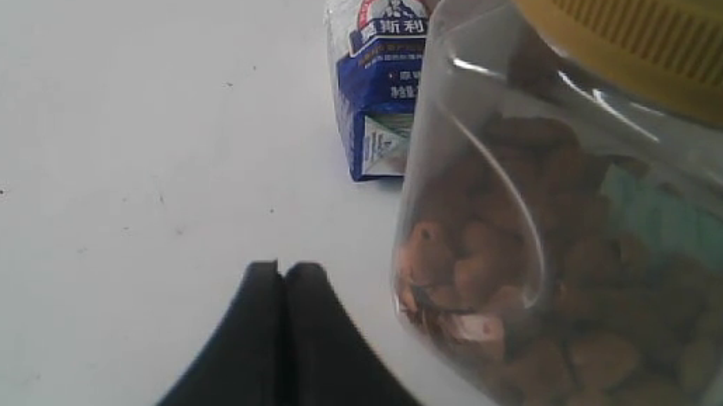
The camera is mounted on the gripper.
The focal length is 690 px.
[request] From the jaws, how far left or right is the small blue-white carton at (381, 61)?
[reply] right 3.7 centimeters
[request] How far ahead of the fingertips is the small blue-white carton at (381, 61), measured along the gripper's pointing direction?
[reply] 14.4 centimeters
